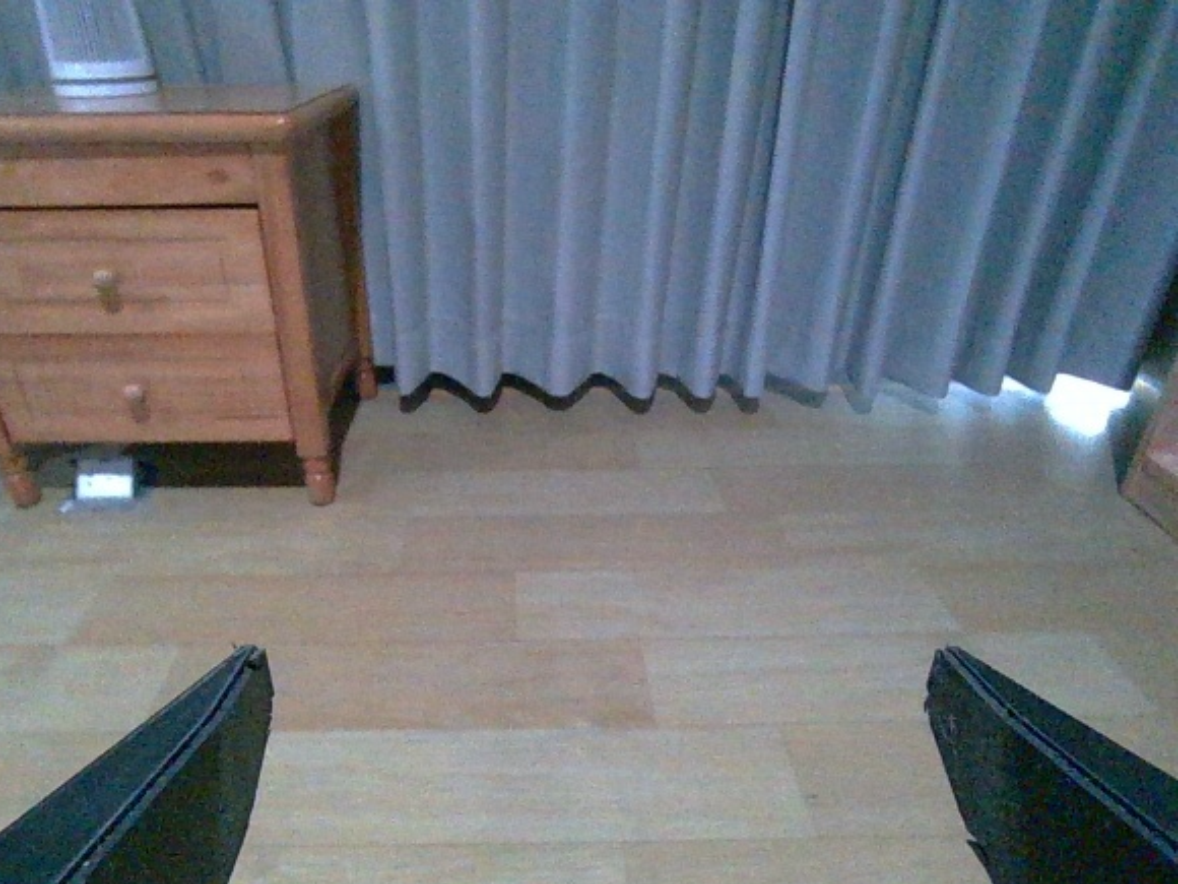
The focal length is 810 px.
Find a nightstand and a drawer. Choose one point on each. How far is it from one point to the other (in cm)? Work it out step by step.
Nightstand: at (143, 273), depth ≈ 92.9 cm
Drawer: at (33, 273), depth ≈ 92.7 cm
Gap in the image plane ≈ 12.7 cm
Depth gap = 92.9 − 92.7 = 0.2 cm
Straight-line distance = √(gap in the image plane² + depth gap²) = √(12.7² + 0.2²) = 12.7 cm
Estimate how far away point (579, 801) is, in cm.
73.3
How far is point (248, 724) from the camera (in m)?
0.093
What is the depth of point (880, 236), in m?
1.232
